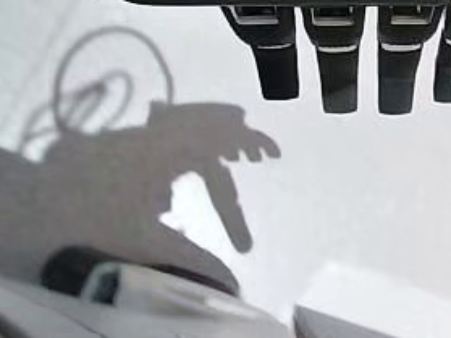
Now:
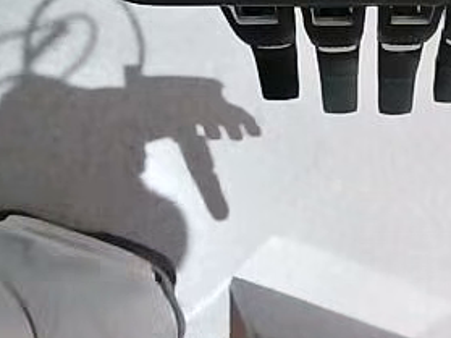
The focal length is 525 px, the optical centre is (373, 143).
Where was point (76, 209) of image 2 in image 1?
[138, 242]
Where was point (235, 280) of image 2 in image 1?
[297, 308]
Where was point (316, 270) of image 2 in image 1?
[378, 296]
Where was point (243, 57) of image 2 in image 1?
hidden
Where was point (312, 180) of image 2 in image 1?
[369, 202]
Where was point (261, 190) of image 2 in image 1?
[318, 214]
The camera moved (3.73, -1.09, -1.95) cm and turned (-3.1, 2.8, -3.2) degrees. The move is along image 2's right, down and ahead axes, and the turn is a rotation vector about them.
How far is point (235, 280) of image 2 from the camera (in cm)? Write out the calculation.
Same point in image 1: (297, 308)
Lens distortion: small
Without the rotation = (297, 308) rotated by (3.1, -2.8, 3.2) degrees = (264, 273)
Shift in x = 264 − 235 = 29 px
Pixels from centre = 264 − 373 = -109 px
Depth = (focal length × move right − pixels from centre × move ahead) ÷ shift = (525 × 3.73 − (-109) × (-1.95)) ÷ 29 = (1958.25 − 212.55) ÷ 29 = 1745.7 ÷ 29 = 60.2 cm
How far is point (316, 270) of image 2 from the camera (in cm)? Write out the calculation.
Same point in image 1: (378, 296)
Lens distortion: small
Without the rotation = (378, 296) rotated by (3.1, -2.8, 3.2) degrees = (345, 265)
Shift in x = 345 − 316 = 29 px
Pixels from centre = 345 − 373 = -28 px
Depth = (focal length × move right − pixels from centre × move ahead) ÷ shift = (525 × 3.73 − (-28) × (-1.95)) ÷ 29 = (1958.25 − 54.6) ÷ 29 = 1903.65 ÷ 29 = 65.6 cm
